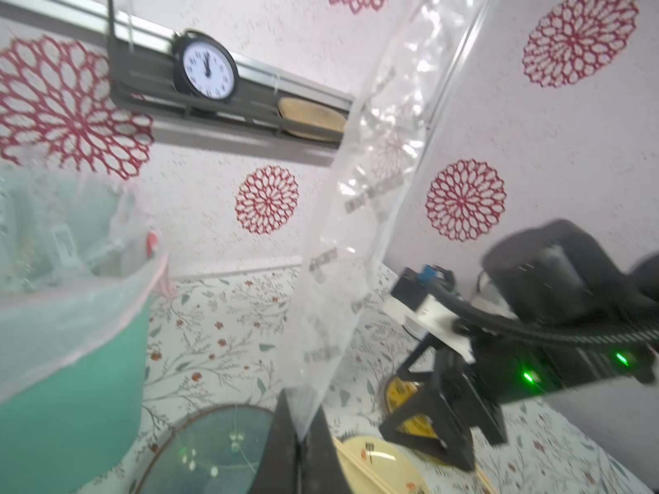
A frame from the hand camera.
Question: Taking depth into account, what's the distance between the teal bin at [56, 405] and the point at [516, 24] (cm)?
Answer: 101.4 centimetres

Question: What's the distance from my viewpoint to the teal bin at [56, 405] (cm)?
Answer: 18.4 centimetres

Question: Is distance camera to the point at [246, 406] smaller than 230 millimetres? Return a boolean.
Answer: False

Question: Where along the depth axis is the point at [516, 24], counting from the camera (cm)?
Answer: 69.3 centimetres

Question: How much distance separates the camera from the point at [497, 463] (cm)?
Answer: 48.2 centimetres

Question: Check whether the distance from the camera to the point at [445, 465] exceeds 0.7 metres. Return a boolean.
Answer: False

